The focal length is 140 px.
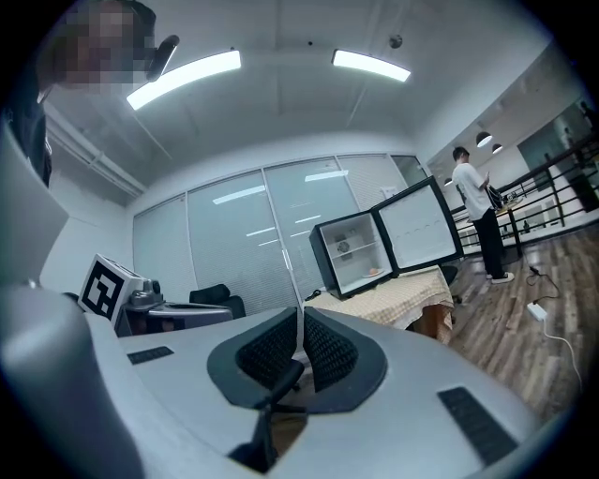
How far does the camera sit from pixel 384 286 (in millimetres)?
750

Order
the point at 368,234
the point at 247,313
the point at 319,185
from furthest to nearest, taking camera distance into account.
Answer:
the point at 319,185 > the point at 247,313 > the point at 368,234

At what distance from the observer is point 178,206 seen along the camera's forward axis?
1.575 meters

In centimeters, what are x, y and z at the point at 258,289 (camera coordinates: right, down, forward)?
(-44.3, 53.5, 144.9)

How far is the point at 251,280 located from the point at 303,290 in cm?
56.8

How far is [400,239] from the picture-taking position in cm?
74.9

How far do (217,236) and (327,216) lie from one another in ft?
4.392

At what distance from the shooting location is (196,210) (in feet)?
5.183

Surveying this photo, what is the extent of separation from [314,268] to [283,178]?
1.212 metres

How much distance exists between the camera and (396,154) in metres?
2.157

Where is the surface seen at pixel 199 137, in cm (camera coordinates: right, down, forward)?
(-170.3, -174.1, 180.7)

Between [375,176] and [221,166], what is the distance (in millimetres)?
2297

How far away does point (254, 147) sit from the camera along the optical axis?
1.849 metres

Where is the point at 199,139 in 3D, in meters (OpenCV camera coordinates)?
(-1.683, -1.690, 1.799)

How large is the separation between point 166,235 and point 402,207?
247.7 cm

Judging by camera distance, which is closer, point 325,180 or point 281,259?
point 281,259

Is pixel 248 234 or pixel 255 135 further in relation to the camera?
pixel 255 135

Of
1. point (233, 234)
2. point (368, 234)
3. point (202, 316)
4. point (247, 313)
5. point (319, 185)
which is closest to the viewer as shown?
point (202, 316)

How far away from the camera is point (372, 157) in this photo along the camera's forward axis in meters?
2.057

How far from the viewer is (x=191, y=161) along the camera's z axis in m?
1.715

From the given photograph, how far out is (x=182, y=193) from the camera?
5.278ft

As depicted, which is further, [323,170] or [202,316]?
[323,170]

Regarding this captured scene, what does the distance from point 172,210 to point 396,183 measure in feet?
11.184
